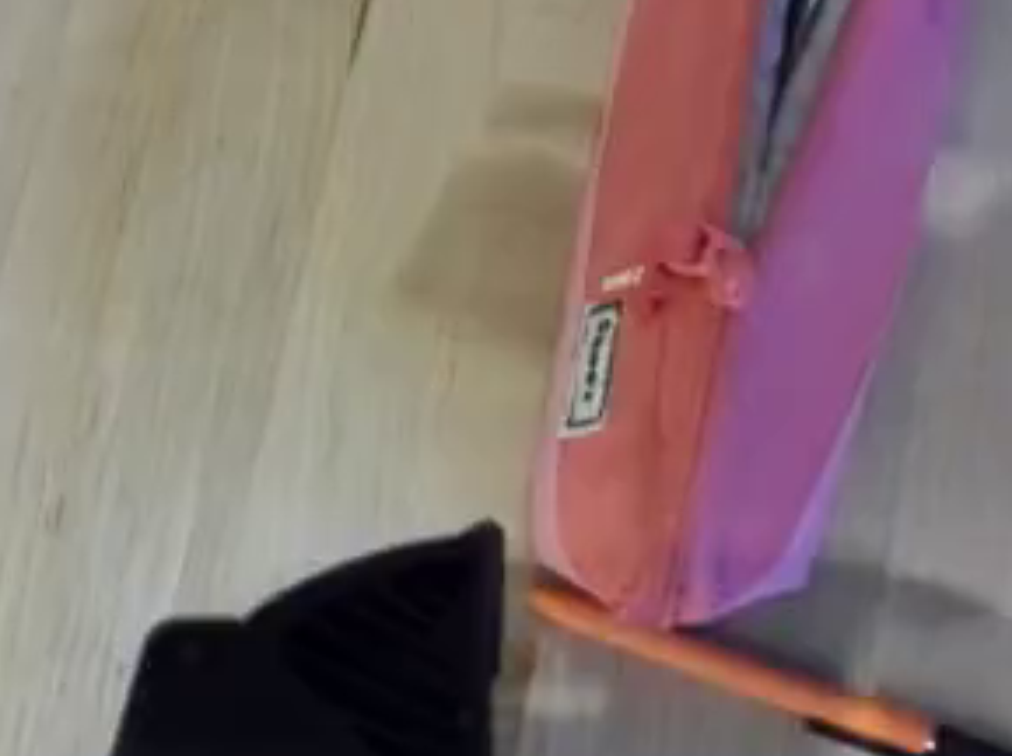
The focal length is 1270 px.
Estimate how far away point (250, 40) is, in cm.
39.6
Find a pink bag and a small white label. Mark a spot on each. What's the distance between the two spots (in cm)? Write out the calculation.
Pink bag: at (751, 204), depth ~ 28.3 cm
Small white label: at (597, 334), depth ~ 31.9 cm
Offset in the image plane ~ 4.0 cm
Depth offset = 31.9 - 28.3 = 3.6 cm
Distance = sqrt(offset in the image plane**2 + depth offset**2) = sqrt(4.0**2 + 3.6**2) = 5.4 cm
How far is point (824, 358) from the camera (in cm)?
31.5
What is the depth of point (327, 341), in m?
0.378
